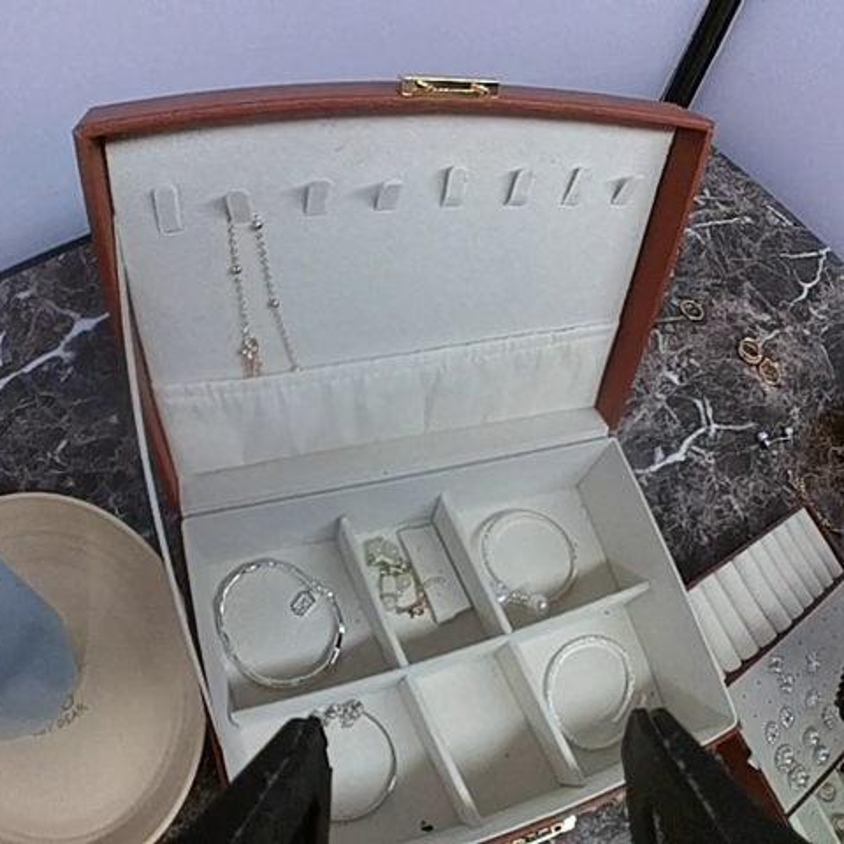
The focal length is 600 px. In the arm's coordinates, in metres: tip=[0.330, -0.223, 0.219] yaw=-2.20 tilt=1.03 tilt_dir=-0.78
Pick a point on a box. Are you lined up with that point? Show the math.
Box: pixel (438, 255)
Where the gripper would land if lowered vertically: (380, 769)
Offset right in the image ≈ -0.001 m
Offset up in the image ≈ 0.178 m
Image right, in the arm's axes = (cos(yaw), sin(yaw)) = (cos(-2.20), sin(-2.20)) = (-0.589, -0.808)
Image up, in the arm's axes = (-sin(yaw), cos(yaw)) = (0.808, -0.589)
Move = offset right × image right + offset up × image up = -0.001 × (-0.589, -0.808) + 0.178 × (0.808, -0.589) = (0.144, -0.104) m
New position = tip + move = (0.330, -0.223) + (0.144, -0.104) = (0.474, -0.327) m
Distance to move = √(0.144² + (-0.104)²) = 0.178 m
Lined up (within 0.02 m)? 0.178 ≥ 0.02, so no
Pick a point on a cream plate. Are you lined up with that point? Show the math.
Cream plate: pixel (106, 774)
Where the gripper would land if lowered vertically: (380, 769)
Offset right in the image ≈ -0.134 m
Offset up in the image ≈ -0.021 m
Image right, in the arm's axes = (cos(yaw), sin(yaw)) = (cos(-2.20), sin(-2.20)) = (-0.589, -0.808)
Image up, in the arm's axes = (-sin(yaw), cos(yaw)) = (0.808, -0.589)
Move = offset right × image right + offset up × image up = -0.134 × (-0.589, -0.808) + (-0.021) × (0.808, -0.589) = (0.062, 0.121) m
New position = tip + move = (0.330, -0.223) + (0.062, 0.121) = (0.392, -0.102) m
Distance to move = √(0.062² + 0.121²) = 0.136 m
Lined up (within 0.02 m)? 0.136 ≥ 0.02, so no
